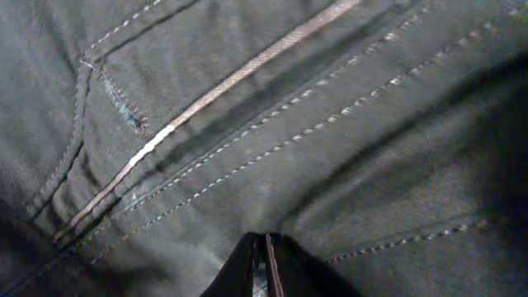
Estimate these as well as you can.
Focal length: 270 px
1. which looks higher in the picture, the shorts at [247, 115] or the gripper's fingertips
the shorts at [247, 115]
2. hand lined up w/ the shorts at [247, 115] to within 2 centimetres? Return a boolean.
false
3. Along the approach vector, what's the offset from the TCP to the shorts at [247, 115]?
15 millimetres
